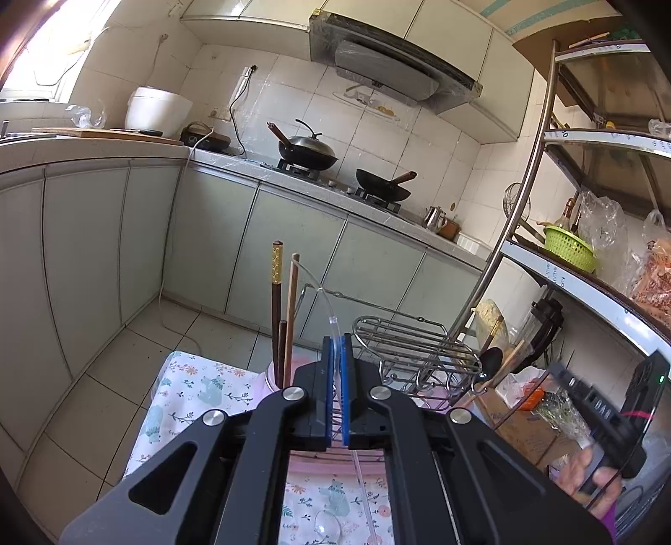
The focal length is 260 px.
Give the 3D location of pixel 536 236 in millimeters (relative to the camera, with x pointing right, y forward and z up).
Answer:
(646, 641, 131)

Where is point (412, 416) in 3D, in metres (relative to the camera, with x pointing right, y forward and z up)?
(0.023, 0.068, -0.042)

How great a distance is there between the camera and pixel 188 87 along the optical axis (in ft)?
3.737

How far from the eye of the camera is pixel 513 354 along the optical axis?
0.280 metres

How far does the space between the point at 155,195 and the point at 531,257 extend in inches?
48.95

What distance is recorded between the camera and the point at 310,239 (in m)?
1.063

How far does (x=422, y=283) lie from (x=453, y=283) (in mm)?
171

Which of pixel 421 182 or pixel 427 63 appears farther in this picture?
pixel 421 182

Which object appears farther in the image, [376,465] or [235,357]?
[235,357]

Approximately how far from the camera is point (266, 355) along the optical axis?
1129 mm

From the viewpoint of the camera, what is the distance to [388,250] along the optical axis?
3.625ft

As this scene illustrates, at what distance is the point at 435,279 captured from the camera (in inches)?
46.25

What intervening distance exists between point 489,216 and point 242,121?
156.0cm

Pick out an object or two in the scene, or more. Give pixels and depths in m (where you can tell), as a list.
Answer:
- clear plastic spoon (333, 328)
- wire dish rack (414, 343)
- floral tablecloth (197, 389): 0.322 m

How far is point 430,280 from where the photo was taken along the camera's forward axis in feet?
3.855

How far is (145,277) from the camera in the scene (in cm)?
90.6

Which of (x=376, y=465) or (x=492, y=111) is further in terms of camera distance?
(x=492, y=111)

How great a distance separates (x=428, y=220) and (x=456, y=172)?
497 millimetres
